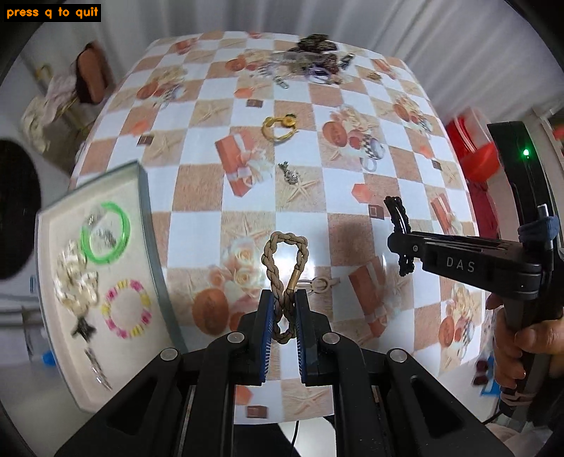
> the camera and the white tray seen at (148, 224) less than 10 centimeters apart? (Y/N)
N
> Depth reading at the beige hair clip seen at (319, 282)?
24.6 centimeters
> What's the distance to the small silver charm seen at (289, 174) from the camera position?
27.1 centimeters
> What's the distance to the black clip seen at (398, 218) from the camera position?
19.1 centimeters
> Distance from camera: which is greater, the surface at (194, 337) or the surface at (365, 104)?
The surface at (365, 104)
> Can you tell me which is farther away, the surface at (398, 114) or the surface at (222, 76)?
The surface at (398, 114)
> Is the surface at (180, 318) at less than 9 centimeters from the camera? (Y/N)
N
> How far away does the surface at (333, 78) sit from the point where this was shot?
33.0 centimeters
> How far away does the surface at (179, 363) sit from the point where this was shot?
6.3 centimeters
